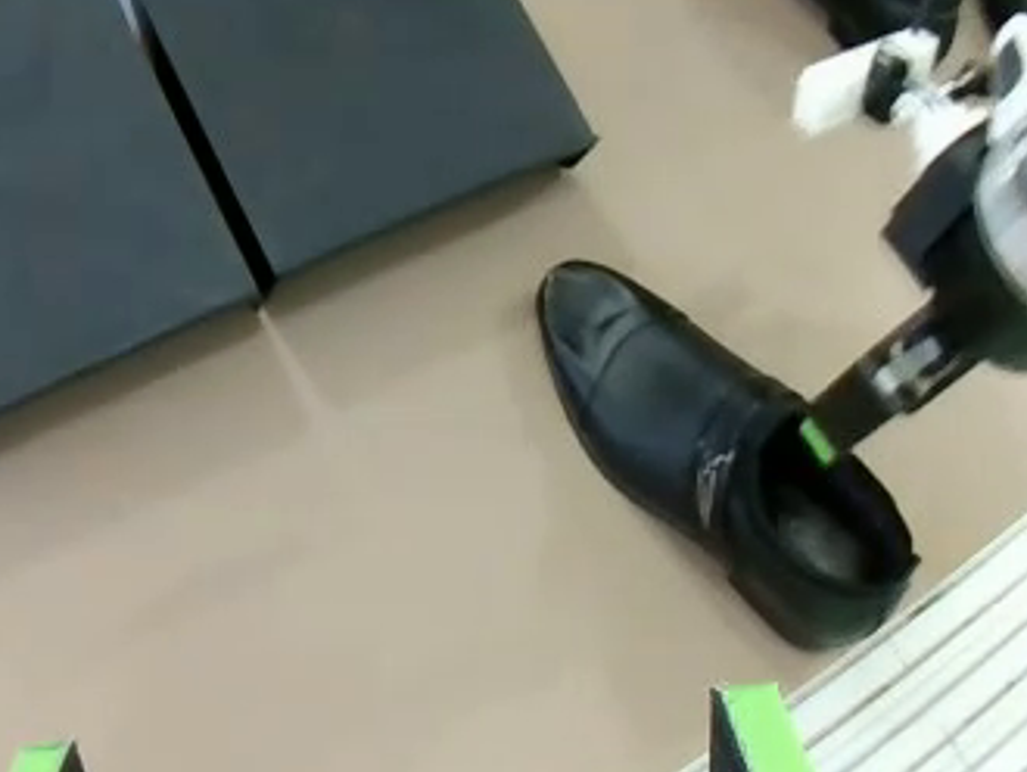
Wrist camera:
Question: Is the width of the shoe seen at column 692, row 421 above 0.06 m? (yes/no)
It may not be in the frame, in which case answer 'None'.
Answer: yes

